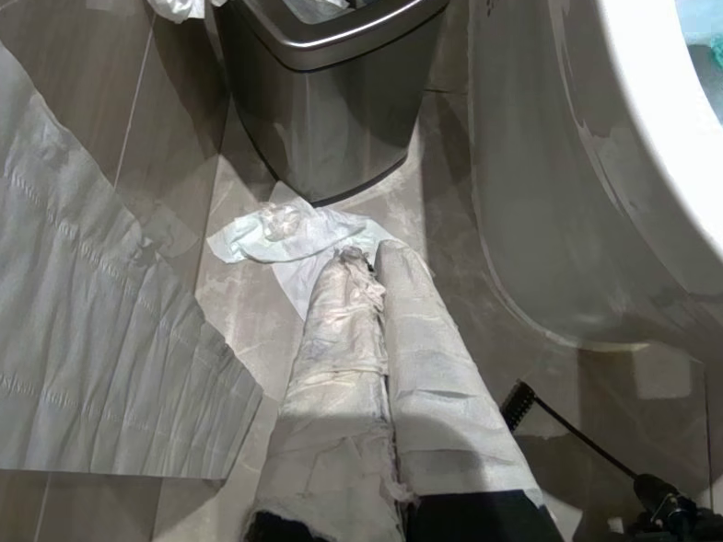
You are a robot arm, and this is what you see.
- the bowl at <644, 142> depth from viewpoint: 32 cm
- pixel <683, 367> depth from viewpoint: 72 cm
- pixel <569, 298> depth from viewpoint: 63 cm
